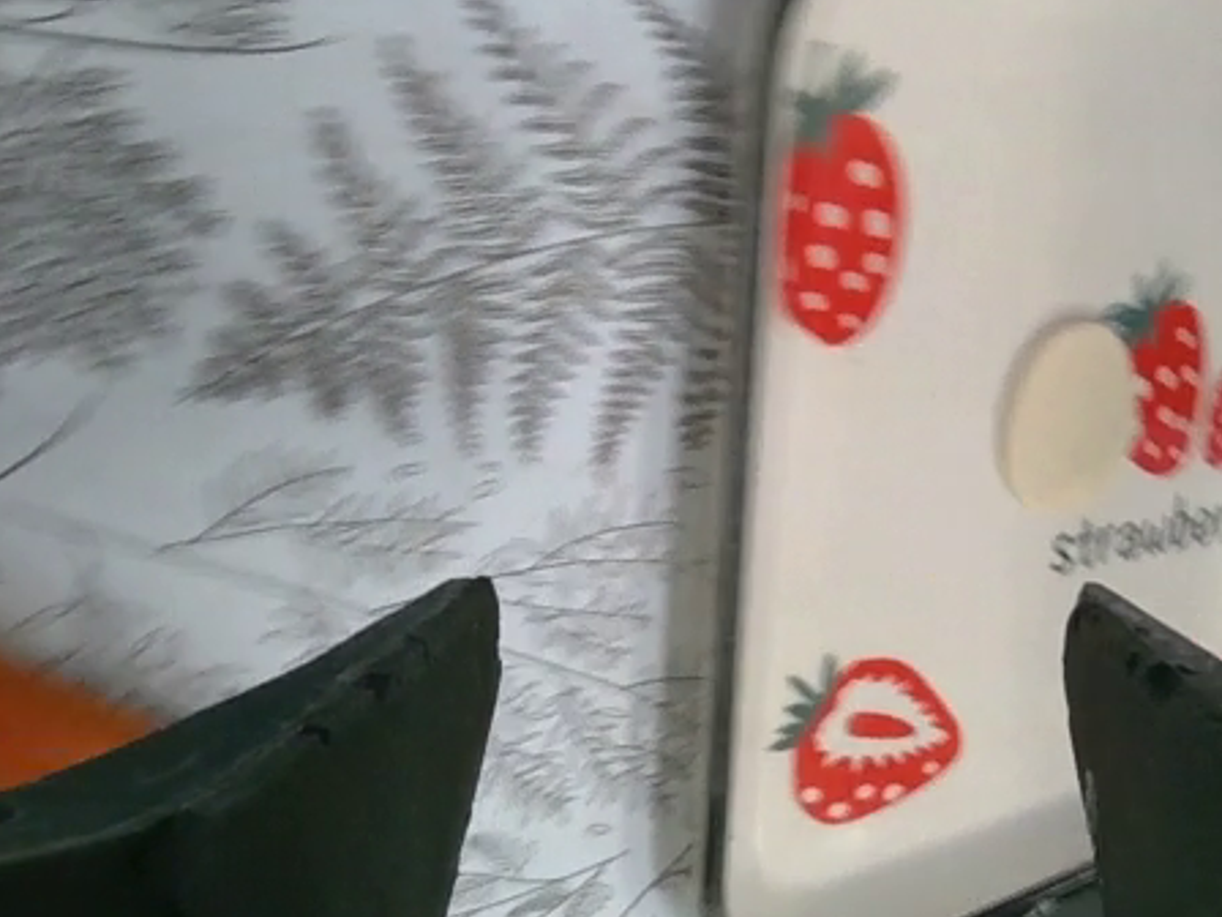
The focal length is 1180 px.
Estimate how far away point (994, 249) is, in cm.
29.4
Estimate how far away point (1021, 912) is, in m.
0.369
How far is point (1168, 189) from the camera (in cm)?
32.8
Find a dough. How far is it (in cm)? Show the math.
Location: (1067, 421)
Endpoints: (1060, 509), (1081, 321)
Size in the image = √((1081 − 1060)² + (509 − 321)²) = 189 px
True size ≈ 5.3 cm
Distance = focal length × true size ÷ size in the image = 1180 × 5.3 ÷ 189 = 33.1 cm
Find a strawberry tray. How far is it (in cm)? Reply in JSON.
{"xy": [1141, 184], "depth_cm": 32.2}
